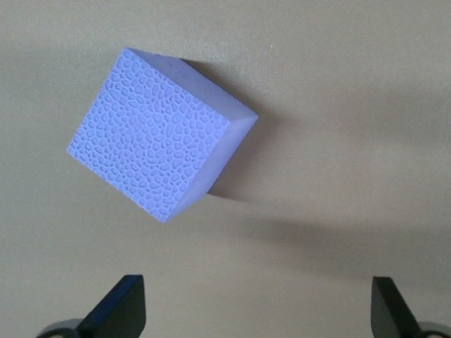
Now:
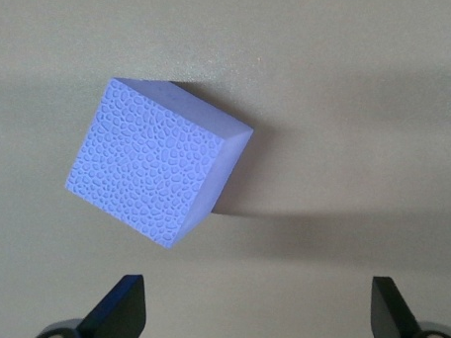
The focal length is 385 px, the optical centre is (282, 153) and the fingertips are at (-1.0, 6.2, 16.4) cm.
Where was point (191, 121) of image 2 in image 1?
[199, 99]
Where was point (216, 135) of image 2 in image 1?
[222, 116]
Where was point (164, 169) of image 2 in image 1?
[168, 144]
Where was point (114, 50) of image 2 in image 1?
[127, 22]
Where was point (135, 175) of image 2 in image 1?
[137, 147]
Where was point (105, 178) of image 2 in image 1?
[107, 146]
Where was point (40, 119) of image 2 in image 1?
[46, 81]
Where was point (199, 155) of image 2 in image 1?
[203, 134]
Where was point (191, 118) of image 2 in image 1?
[199, 96]
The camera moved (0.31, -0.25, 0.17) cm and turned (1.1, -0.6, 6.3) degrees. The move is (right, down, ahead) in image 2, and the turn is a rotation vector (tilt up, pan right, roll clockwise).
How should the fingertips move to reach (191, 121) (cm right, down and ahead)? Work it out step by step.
In image 1: (199, 99)
Lens distortion: small
Without the rotation = (199, 99) rotated by (-1.1, 0.6, -6.3) degrees = (198, 116)
Disparity in x = 198 - 191 = 7 px, too small to triangulate
Depth ≈ 16.7 cm
Right of the camera = (x - centre x) · depth / focal length = (191 - 282) · 16.7 / 385 = -3.9 cm
Down from the camera = (y - centre y) · depth / focal length = (121 - 153) · 16.7 / 385 = -1.4 cm
From the fingertips = (right, down, depth) - fingertips = (-3.9, -1.4, 16.7) - (-1.0, 6.2, 16.4) = (-2.9, -7.6, 0.3) cm
Between the fingers? no
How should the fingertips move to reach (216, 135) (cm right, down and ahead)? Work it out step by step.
In image 1: (222, 116)
Lens distortion: small
Without the rotation = (222, 116) rotated by (-1.1, 0.6, -6.3) degrees = (223, 130)
Disparity in x = 223 - 216 = 7 px, too small to triangulate
Depth ≈ 16.8 cm
Right of the camera = (x - centre x) · depth / focal length = (216 - 282) · 16.8 / 385 = -2.9 cm
Down from the camera = (y - centre y) · depth / focal length = (135 - 153) · 16.8 / 385 = -0.8 cm
From the fingertips = (right, down, depth) - fingertips = (-2.9, -0.8, 16.8) - (-1.0, 6.2, 16.4) = (-1.9, -7.0, 0.4) cm
Between the fingers? no
